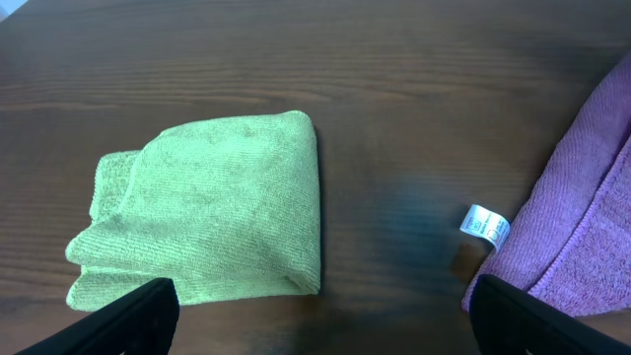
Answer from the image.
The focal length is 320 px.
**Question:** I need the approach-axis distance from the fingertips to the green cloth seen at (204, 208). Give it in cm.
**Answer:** 9.4 cm

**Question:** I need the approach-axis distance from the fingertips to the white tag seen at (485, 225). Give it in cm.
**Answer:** 8.2 cm

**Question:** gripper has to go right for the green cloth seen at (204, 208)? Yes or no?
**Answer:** No

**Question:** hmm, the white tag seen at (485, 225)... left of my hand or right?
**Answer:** Right

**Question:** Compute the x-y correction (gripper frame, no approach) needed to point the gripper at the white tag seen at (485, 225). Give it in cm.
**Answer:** Right: 9.7 cm and down: 3.3 cm

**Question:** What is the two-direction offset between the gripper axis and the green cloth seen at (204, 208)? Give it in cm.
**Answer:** Left: 6.8 cm and down: 2.9 cm

